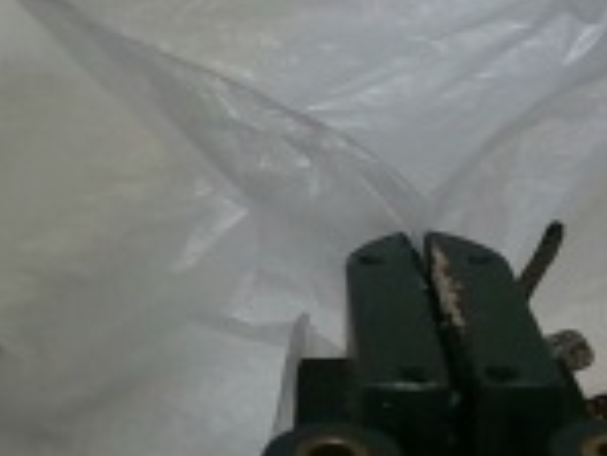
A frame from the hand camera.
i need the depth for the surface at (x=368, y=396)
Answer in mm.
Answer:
Around 75 mm.
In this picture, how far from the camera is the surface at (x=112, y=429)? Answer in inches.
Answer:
Around 9.6 in.
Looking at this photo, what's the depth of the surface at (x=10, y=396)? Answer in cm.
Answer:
Around 26.0 cm.
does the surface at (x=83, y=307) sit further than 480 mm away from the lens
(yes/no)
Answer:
No.
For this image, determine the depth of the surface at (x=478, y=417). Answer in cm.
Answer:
Around 7.5 cm.
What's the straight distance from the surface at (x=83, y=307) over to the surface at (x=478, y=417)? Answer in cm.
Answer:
Around 16.4 cm.
